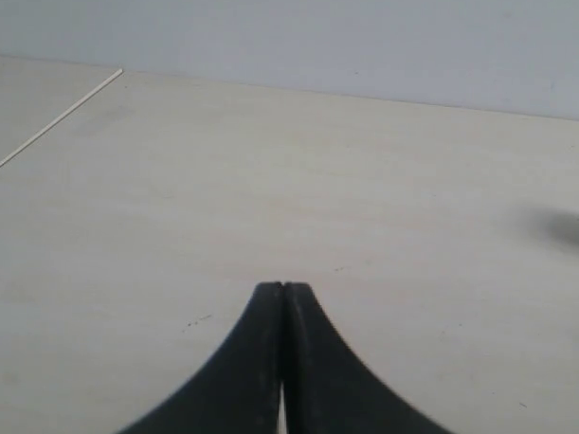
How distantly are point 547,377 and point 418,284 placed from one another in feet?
0.329

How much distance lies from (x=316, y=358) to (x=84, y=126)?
1.748 feet

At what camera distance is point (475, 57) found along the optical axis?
1.915ft

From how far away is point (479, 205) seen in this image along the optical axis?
457mm

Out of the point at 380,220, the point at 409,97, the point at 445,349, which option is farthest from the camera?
the point at 409,97

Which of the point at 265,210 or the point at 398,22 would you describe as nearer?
the point at 265,210

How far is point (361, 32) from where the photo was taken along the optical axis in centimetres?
58.4

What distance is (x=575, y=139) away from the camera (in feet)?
1.885

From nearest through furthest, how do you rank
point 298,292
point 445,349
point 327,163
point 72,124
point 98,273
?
point 298,292, point 445,349, point 98,273, point 327,163, point 72,124

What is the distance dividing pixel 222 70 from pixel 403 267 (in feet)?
1.343

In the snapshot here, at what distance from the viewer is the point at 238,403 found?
68 millimetres

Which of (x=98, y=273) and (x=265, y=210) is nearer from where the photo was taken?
(x=98, y=273)

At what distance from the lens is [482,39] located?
568mm

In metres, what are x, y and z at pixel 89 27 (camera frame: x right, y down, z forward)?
(-0.278, -0.264, 0.638)

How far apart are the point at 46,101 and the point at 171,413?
0.616 metres

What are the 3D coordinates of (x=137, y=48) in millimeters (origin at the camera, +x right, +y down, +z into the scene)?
(-214, -238, 648)

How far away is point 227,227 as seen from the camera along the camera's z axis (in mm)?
409

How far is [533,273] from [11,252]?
417 mm

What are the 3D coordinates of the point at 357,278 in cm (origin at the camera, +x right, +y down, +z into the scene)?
(5.3, 4.8, 36.9)

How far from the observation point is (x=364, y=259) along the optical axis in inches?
15.23

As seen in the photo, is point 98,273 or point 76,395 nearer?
point 76,395

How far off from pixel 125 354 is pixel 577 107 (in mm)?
606

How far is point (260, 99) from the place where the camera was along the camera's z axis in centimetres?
62.4
